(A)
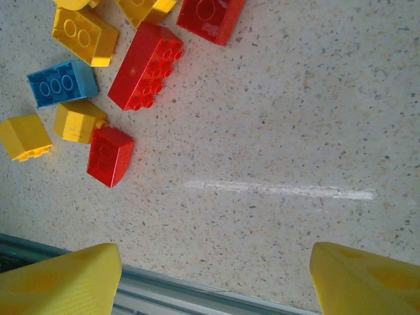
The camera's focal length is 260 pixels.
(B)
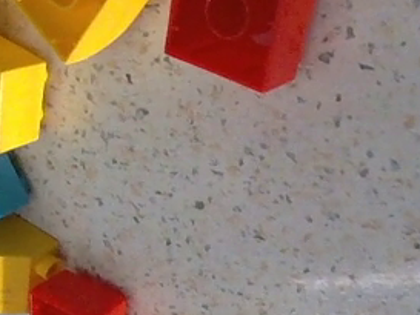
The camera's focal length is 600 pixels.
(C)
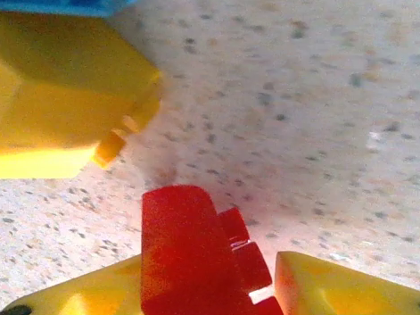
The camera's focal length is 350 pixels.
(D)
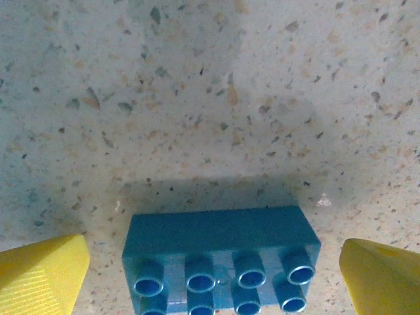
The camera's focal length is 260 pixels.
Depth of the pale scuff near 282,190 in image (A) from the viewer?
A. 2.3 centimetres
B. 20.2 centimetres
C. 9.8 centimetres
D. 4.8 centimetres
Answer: B.
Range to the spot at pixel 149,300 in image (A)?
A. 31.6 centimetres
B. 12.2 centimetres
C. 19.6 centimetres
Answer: A.
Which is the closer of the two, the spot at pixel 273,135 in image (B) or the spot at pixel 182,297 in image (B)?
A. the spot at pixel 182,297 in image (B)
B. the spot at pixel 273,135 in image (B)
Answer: B.
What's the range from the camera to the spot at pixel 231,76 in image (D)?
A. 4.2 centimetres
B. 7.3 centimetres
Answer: B.
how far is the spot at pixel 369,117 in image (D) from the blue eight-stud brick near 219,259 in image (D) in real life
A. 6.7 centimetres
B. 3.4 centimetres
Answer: A.
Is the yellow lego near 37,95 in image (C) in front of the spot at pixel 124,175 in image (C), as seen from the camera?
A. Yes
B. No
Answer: A.
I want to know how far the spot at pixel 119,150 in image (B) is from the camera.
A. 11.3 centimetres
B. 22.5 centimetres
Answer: B.
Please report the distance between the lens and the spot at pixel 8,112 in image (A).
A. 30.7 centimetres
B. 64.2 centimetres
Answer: A.
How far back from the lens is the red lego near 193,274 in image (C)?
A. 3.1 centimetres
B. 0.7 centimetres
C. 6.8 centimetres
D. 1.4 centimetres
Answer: C.
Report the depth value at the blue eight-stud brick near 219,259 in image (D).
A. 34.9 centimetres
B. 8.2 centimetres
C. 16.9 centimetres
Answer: B.
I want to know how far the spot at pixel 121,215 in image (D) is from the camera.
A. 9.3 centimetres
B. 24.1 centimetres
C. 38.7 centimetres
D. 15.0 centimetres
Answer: A.
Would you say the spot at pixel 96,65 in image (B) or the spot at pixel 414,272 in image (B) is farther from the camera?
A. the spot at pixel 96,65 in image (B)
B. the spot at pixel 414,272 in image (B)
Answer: A.
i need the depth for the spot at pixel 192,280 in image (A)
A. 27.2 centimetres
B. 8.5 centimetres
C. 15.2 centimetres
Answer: A.
